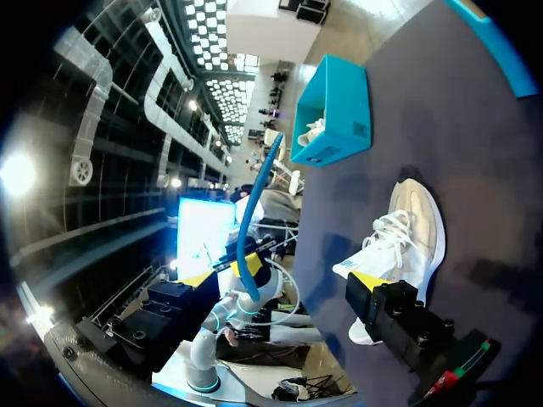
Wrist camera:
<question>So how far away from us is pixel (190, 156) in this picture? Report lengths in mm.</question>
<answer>7080 millimeters</answer>
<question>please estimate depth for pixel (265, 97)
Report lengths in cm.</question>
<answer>667.2 centimeters</answer>
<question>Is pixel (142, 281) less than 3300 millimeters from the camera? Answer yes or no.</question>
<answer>No</answer>
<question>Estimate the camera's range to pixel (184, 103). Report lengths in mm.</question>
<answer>5620 millimeters</answer>
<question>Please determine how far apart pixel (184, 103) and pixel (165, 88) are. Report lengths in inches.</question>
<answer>57.2 inches</answer>
